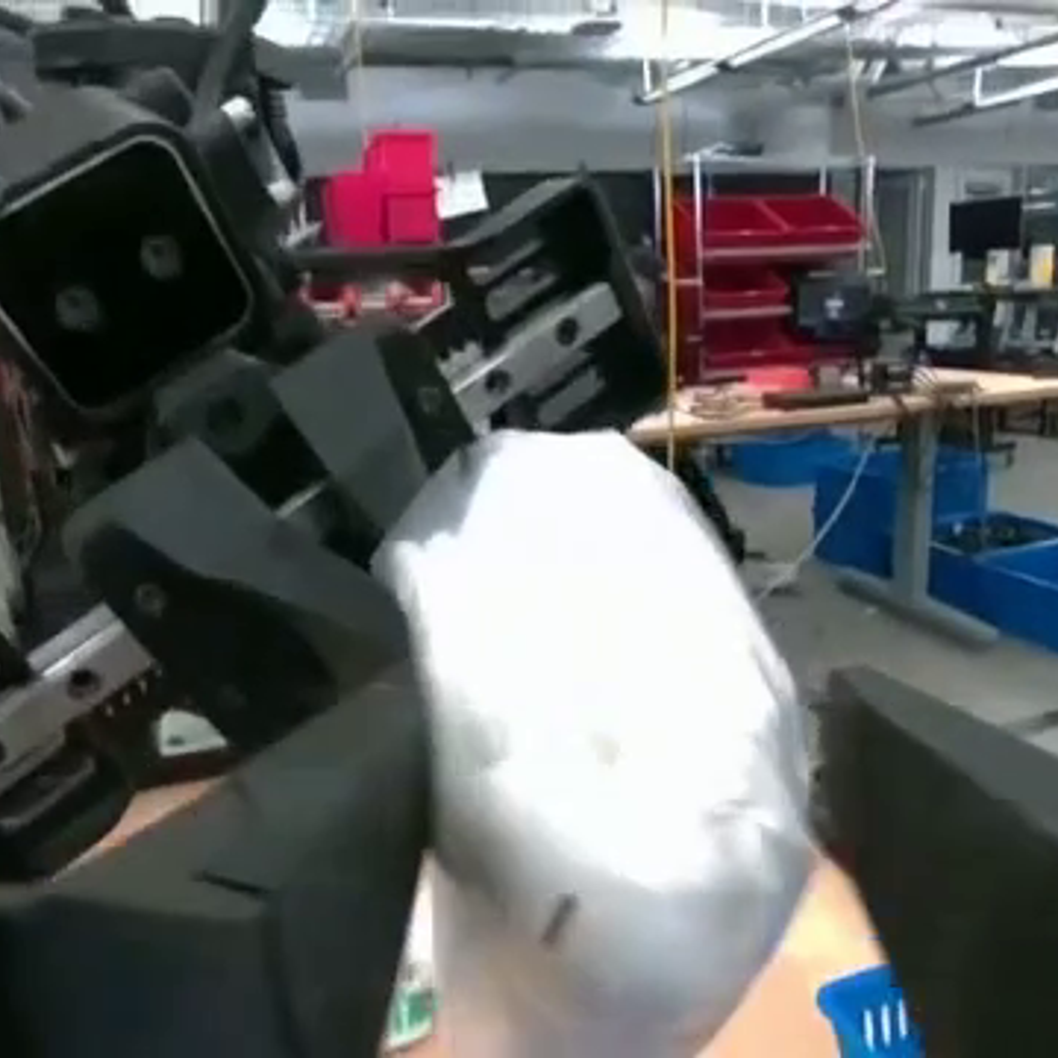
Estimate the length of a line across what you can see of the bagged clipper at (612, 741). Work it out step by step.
Physical size ≈ 3.6 cm
Endpoints: (436, 767), (799, 714)
Size in pixels = √((799 - 436)² + (767 - 714)²) = 367 px
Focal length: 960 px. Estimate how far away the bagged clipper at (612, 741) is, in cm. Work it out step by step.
Depth = focal length · physical size / size in pixels = 960 · 3.6 / 367 = 9.4 cm
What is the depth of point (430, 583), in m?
0.11
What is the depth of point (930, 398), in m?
2.64
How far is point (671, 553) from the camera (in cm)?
10.3
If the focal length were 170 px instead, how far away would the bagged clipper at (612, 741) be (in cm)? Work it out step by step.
Depth = focal length · physical size / size in pixels = 170 · 3.6 / 367 = 1.7 cm
